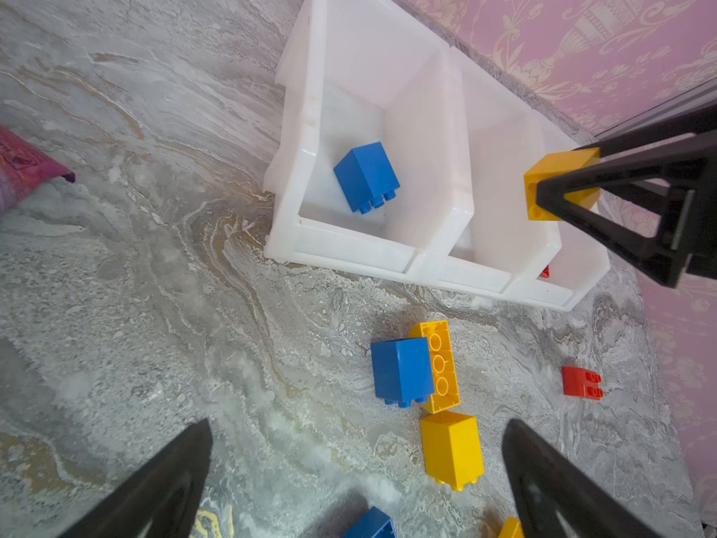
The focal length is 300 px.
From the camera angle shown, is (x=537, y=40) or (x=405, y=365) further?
(x=537, y=40)

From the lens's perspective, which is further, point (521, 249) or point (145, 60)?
point (521, 249)

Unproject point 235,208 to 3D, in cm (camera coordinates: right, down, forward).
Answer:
(-8.4, -3.9, 20.4)

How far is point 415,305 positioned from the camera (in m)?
0.275

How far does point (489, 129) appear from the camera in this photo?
0.323 metres

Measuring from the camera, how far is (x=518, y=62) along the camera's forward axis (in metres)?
0.506

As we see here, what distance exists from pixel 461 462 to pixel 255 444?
0.148 metres

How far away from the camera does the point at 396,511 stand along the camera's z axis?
22.3 cm

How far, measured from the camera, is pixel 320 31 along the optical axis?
17.2cm

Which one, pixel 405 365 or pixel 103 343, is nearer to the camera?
pixel 103 343

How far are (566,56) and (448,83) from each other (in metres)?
0.432

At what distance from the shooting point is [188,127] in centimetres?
19.8

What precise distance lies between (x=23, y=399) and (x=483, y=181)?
1.253 ft

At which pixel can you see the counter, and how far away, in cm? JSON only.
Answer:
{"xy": [115, 325], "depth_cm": 15.8}

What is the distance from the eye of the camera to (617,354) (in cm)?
48.4

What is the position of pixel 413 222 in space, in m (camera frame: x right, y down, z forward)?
(0.043, -0.035, 0.239)

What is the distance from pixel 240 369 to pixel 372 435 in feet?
0.354

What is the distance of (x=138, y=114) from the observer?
184 mm
